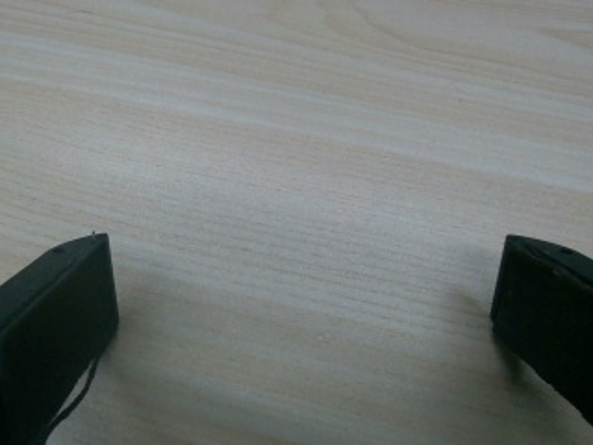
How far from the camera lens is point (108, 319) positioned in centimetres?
8.1

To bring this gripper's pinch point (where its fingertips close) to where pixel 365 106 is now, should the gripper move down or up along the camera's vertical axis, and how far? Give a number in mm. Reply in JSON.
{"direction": "up", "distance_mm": 44}

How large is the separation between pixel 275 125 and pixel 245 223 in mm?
35

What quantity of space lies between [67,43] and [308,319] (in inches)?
5.03

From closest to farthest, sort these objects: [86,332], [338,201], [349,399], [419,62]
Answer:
[86,332] < [349,399] < [338,201] < [419,62]

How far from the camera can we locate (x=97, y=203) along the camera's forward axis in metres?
0.109

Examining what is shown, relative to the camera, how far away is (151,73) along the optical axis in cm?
13.3

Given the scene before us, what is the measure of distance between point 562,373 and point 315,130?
0.086 metres

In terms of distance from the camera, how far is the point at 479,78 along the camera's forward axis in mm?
140

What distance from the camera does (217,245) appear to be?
0.106 meters

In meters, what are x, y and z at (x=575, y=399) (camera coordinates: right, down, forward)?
(0.046, 0.029, 0.070)

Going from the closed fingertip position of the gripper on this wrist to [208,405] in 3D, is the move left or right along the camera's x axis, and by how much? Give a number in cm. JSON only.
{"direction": "left", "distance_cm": 2.0}

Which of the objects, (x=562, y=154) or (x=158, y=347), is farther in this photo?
(x=562, y=154)

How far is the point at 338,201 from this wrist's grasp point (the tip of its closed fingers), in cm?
1.7

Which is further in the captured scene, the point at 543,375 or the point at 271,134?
the point at 271,134

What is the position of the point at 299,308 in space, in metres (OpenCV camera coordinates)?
(0.000, 0.021, 0.100)

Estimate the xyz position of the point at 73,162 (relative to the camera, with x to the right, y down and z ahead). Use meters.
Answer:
(-0.066, -0.018, 0.115)

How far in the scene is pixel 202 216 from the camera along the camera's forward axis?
11.0 centimetres

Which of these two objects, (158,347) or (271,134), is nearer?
(158,347)

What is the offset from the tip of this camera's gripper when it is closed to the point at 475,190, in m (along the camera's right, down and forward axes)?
(0.050, -0.016, 0.007)

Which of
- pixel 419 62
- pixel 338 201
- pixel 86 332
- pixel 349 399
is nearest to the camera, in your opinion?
pixel 86 332

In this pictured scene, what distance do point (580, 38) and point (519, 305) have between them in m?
0.126

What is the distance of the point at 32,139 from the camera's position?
118mm

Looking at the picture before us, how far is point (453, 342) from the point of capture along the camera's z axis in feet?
0.324

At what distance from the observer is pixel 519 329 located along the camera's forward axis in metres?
0.080

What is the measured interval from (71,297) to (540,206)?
0.120m
